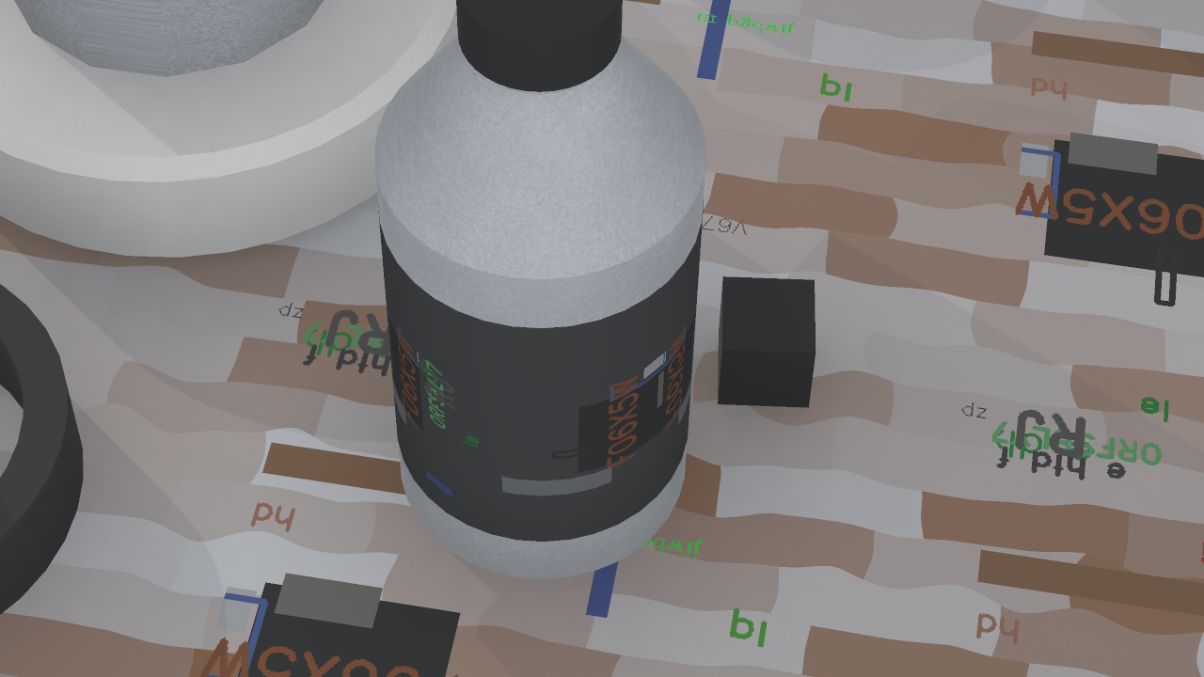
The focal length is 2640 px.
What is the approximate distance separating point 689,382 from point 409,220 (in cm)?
8.7

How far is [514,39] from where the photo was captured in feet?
1.52

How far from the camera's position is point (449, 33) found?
2.065ft

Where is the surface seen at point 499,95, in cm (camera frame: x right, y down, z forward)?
(-1.9, -4.4, 47.8)

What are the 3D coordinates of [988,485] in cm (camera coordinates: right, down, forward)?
(8.6, 3.3, 58.8)

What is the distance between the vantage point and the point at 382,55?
0.62m

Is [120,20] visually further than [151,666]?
Yes

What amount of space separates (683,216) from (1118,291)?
0.537 feet

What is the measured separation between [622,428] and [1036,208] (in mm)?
152

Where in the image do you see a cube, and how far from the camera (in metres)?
[767,341], 0.585 metres

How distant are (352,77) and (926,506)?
16.5 cm

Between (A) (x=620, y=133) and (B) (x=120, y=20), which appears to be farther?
(B) (x=120, y=20)

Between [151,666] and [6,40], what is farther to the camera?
[6,40]

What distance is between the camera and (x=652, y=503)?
567 mm

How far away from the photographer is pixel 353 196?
2.054 feet

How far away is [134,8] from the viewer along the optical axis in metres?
0.59

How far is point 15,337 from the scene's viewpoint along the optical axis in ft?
1.90

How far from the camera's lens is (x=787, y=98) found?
65.8cm
